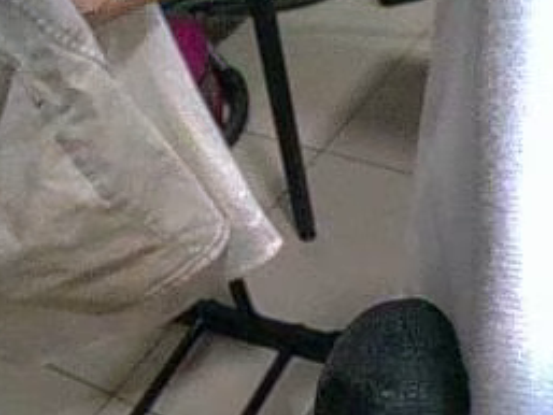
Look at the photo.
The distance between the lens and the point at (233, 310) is 47.3 in.
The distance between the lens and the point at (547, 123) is 2.5 in.
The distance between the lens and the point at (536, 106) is 2.6 in.
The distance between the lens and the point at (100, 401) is 46.7 in.
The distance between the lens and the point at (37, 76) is 26.8 in.
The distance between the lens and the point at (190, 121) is 32.0 in.
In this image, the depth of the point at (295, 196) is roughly 49.0 in.
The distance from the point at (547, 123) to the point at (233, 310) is 45.2 in.
